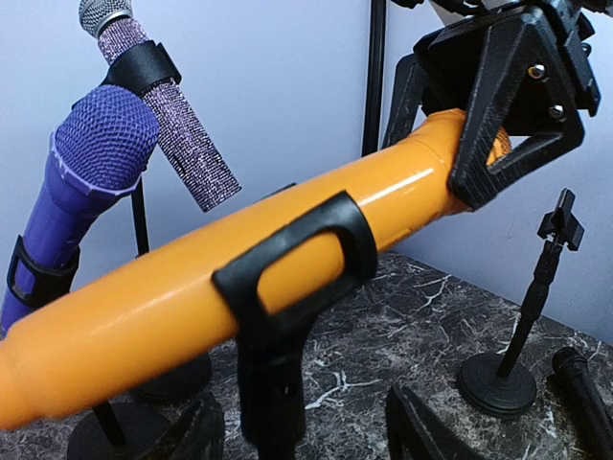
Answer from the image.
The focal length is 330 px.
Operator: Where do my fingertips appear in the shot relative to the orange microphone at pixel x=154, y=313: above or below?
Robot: In the shot, the fingertips are below the orange microphone at pixel x=154, y=313.
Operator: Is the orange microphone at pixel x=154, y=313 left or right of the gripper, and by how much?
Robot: 40 mm to the left to line up with the orange microphone at pixel x=154, y=313.
